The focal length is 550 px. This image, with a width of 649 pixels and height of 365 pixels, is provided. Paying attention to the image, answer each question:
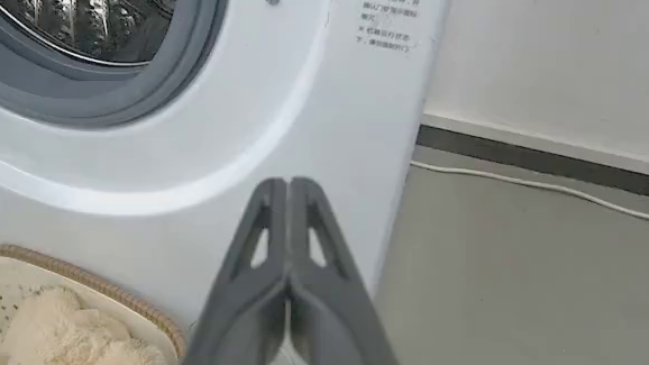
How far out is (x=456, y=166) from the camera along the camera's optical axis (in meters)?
0.948

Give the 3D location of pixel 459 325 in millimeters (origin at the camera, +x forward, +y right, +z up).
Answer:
(725, 168, -180)

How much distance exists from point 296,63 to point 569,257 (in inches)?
24.75

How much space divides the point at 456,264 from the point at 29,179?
56.1 centimetres

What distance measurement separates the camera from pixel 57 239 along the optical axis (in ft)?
1.707

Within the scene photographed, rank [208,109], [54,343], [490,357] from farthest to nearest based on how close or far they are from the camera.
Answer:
[490,357] > [54,343] > [208,109]

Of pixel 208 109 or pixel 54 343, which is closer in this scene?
pixel 208 109

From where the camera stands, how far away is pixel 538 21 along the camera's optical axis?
0.803m

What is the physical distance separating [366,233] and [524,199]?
583 millimetres

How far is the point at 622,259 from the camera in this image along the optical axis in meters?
0.831

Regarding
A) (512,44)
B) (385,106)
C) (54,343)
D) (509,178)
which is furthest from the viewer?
(509,178)

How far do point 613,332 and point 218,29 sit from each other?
64.7 cm

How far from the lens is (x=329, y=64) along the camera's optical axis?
324mm

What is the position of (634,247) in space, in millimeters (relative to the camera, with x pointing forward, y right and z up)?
(849, 451, -95)

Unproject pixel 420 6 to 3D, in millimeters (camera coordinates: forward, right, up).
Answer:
(289, 49, 92)

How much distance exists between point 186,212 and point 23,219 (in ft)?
0.659

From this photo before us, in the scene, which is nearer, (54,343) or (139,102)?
(139,102)

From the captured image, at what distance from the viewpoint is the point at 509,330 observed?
2.386 ft

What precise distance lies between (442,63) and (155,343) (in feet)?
1.981

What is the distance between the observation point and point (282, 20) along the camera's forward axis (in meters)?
0.334

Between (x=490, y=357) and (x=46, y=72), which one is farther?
(x=490, y=357)

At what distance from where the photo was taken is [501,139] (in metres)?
0.923

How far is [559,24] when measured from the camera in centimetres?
79.8
